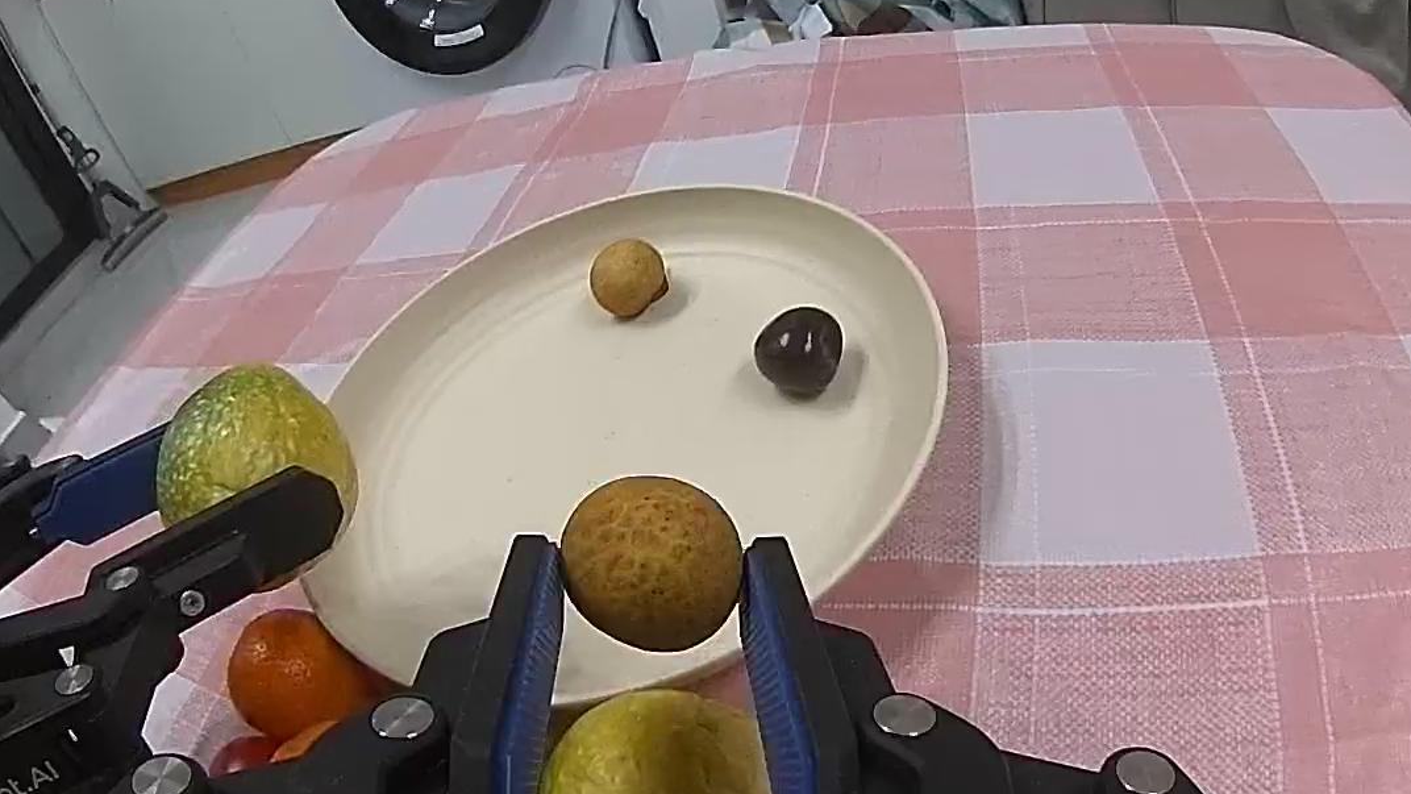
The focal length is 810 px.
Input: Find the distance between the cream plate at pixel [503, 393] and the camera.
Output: 26.9 centimetres.
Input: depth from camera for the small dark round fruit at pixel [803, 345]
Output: 21.7 centimetres.
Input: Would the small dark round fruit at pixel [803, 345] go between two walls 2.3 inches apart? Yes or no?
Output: Yes.
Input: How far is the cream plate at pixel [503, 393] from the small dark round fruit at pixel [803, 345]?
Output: 10.6 centimetres.
